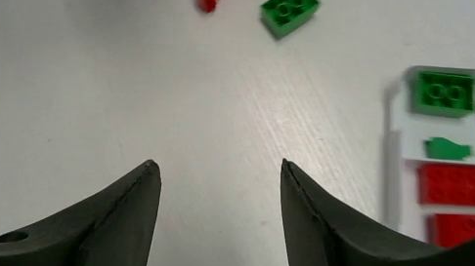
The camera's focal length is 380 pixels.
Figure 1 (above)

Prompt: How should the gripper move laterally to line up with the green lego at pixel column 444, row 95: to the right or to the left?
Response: right

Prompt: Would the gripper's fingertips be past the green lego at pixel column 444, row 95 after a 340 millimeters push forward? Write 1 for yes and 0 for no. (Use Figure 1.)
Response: 1

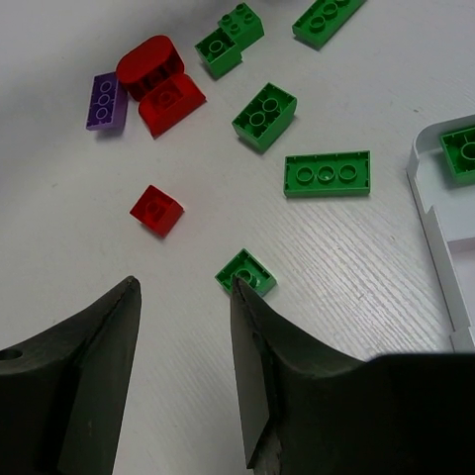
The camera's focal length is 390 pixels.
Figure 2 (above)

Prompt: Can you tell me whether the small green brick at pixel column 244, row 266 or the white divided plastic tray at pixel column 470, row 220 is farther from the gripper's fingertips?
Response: the white divided plastic tray

